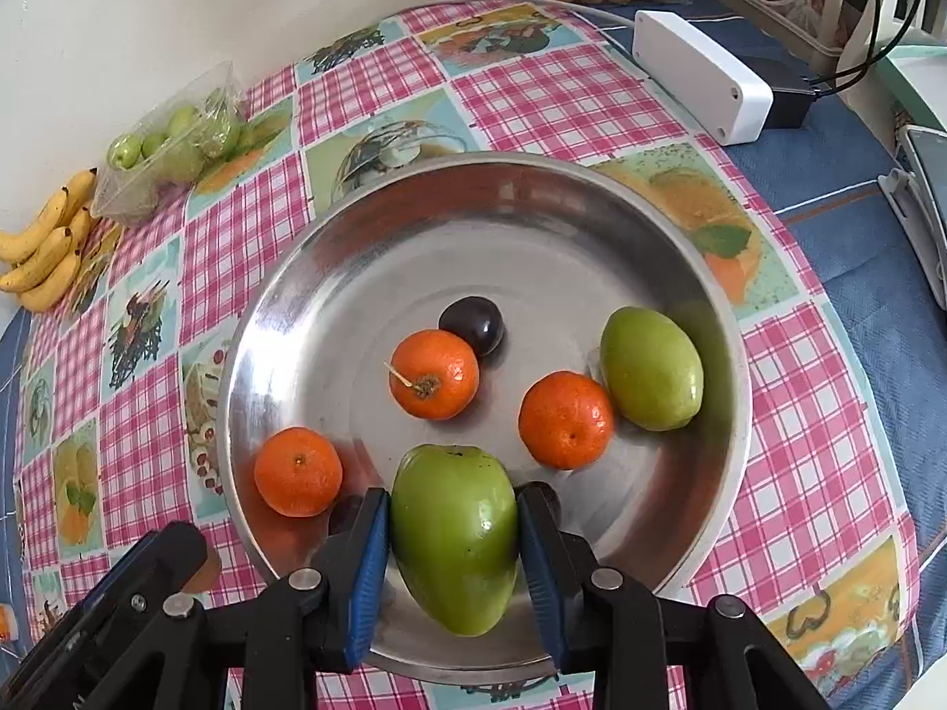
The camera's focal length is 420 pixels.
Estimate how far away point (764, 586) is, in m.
0.131
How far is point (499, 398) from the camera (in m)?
0.188
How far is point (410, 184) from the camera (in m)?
0.197
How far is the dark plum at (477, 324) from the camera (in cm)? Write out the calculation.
Real span ≈ 2.8 cm
Edges: (451, 303), (501, 343)
Apparent span = √((501 − 451)² + (343 − 303)²) = 64 px
Distance from the camera = focal length × real span / apparent span = 420 × 2.8 / 64 = 18.4 cm
